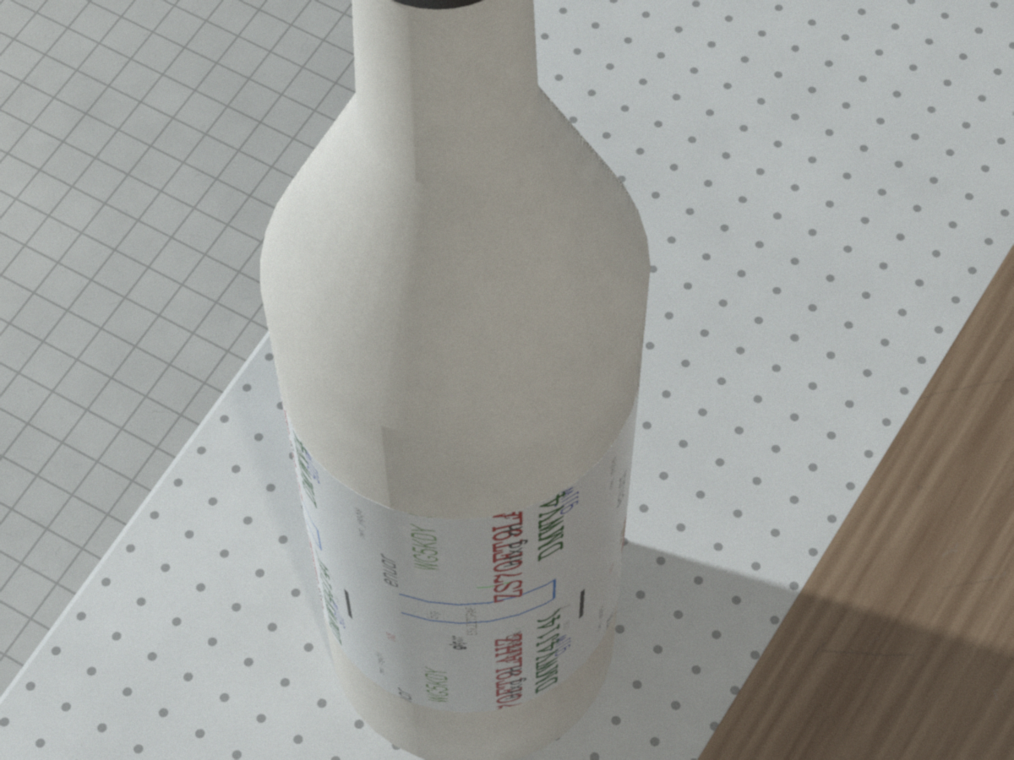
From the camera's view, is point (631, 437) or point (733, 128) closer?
point (631, 437)

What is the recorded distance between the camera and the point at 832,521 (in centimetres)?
61.4

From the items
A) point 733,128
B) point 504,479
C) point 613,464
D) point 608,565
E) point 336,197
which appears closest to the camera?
point 336,197

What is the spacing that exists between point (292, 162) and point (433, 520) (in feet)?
3.88

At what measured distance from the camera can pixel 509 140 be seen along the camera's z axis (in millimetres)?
380

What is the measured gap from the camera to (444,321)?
402 millimetres

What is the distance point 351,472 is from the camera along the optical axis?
445mm

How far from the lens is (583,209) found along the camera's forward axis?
0.41m

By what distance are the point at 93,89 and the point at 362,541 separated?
4.020ft

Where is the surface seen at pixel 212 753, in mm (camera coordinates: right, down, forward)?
(-77, 97, 583)

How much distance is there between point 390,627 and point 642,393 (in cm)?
15.0

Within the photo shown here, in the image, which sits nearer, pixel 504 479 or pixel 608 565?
pixel 504 479

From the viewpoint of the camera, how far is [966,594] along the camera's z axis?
603 mm

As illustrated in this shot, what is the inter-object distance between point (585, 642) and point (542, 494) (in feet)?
0.33

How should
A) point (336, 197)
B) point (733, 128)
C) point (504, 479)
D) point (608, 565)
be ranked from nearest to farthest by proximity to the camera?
point (336, 197), point (504, 479), point (608, 565), point (733, 128)

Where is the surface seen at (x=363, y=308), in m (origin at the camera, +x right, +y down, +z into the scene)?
(-0.026, -0.013, 0.405)

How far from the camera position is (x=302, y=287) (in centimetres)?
41.6

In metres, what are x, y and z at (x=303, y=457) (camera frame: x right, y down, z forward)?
(-0.042, 0.016, 0.465)

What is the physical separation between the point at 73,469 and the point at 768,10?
2.930 ft

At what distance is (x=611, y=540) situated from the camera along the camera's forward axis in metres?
0.51

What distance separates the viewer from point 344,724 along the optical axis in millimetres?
587

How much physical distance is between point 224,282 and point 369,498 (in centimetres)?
112.7
